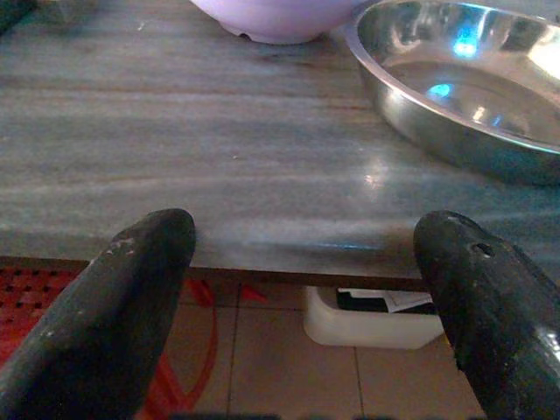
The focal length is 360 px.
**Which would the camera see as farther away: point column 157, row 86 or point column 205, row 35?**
Point column 205, row 35

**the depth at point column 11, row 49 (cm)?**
16.9 centimetres

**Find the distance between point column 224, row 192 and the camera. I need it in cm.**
11.8 centimetres

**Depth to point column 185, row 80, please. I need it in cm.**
16.9 centimetres

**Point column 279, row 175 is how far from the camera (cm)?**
12.5 centimetres

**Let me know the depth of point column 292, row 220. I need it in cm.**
11.3 centimetres

